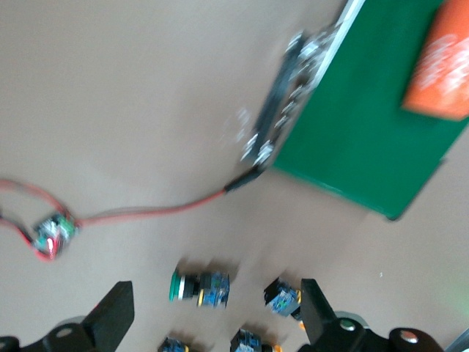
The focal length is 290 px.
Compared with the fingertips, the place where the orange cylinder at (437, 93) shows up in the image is higher.
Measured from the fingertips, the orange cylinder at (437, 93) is 221mm away.
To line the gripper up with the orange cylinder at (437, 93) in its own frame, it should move 169mm right and 124mm up.
